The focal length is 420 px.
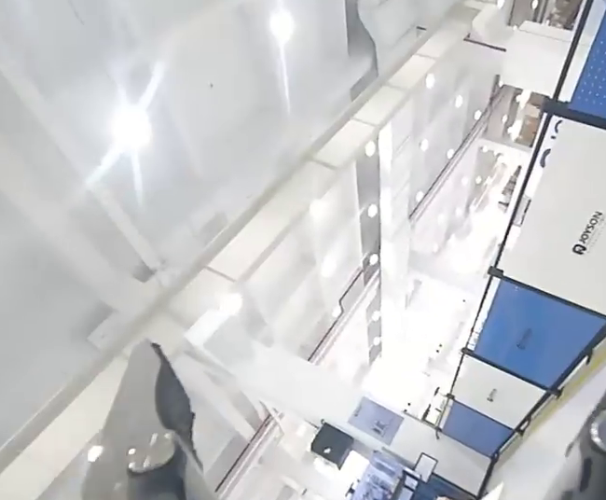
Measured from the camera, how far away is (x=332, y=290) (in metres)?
5.192

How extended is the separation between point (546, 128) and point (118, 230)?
9.701ft

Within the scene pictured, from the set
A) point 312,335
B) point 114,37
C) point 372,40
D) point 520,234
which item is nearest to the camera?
point 520,234

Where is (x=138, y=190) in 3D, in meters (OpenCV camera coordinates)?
(-1.103, -0.375, 3.480)

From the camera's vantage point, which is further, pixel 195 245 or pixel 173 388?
pixel 195 245

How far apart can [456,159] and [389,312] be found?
228.2cm

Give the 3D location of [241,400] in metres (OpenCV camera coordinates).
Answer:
(-0.635, 1.675, 4.656)

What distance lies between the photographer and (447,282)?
17.814ft

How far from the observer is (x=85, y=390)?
11.184 feet

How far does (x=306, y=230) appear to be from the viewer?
450.7 cm

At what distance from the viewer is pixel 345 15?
4.155 m

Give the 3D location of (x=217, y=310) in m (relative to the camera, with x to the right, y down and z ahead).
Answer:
(-0.689, 0.555, 3.855)

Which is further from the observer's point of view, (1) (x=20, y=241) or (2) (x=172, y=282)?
(2) (x=172, y=282)

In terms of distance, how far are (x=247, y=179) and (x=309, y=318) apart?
1833 mm

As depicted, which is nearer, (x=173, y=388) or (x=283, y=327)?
(x=173, y=388)

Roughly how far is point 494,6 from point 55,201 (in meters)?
4.770

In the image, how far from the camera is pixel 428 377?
5.234 m

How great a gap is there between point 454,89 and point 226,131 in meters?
3.020

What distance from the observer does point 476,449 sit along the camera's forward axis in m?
4.031

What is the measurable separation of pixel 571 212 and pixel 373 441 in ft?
9.539

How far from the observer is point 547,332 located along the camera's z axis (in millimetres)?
2701

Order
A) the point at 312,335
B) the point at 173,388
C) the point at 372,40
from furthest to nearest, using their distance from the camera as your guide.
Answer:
the point at 312,335 > the point at 372,40 > the point at 173,388

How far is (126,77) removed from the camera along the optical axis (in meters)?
3.194
